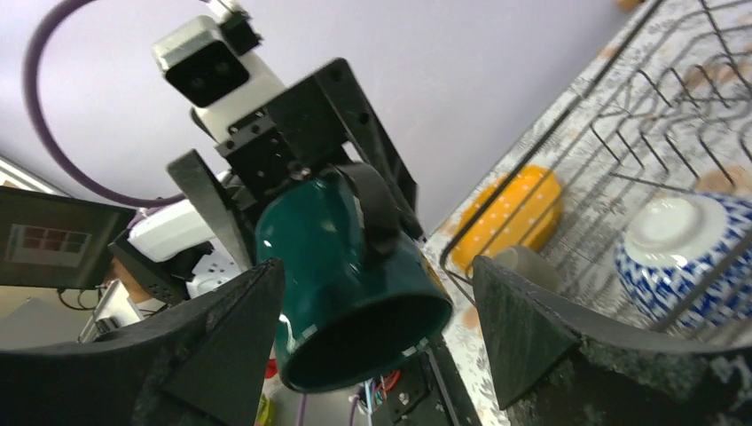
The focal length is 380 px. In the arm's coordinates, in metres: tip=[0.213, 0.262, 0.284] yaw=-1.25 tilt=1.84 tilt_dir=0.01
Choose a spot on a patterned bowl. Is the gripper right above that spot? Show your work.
Patterned bowl: pixel (683, 257)
Spot straight below the gripper: below the image
Gap right in the image ≈ 0.093 m
Gap up in the image ≈ 0.107 m
Image right, in the arm's axes = (cos(yaw), sin(yaw)) = (cos(-1.25), sin(-1.25)) = (0.315, -0.949)
Image up, in the arm's axes = (-sin(yaw), cos(yaw)) = (0.949, 0.315)
Move = gap right · image right + gap up · image up = 0.093 · (0.315, -0.949) + 0.107 · (0.949, 0.315) = (0.131, -0.055) m
Target = tip + move = (0.213, 0.262) + (0.131, -0.055) = (0.344, 0.207) m
Length of the move = √(0.131² + (-0.055)²) = 0.142 m
Lined up (within 0.02 m)? 0.142 ≥ 0.02, so no
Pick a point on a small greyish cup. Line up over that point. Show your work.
Small greyish cup: pixel (532, 267)
Spot straight below the gripper: below the image
Gap right in the image ≈ -0.004 m
Gap up in the image ≈ 0.207 m
Image right, in the arm's axes = (cos(yaw), sin(yaw)) = (cos(-1.25), sin(-1.25)) = (0.315, -0.949)
Image up, in the arm's axes = (-sin(yaw), cos(yaw)) = (0.949, 0.315)
Move = gap right · image right + gap up · image up = -0.004 · (0.315, -0.949) + 0.207 · (0.949, 0.315) = (0.195, 0.069) m
Target = tip + move = (0.213, 0.262) + (0.195, 0.069) = (0.408, 0.331) m
Length of the move = √(0.195² + 0.069²) = 0.207 m
Lined up already (within 0.02 m)? 0.207 ≥ 0.02, so no
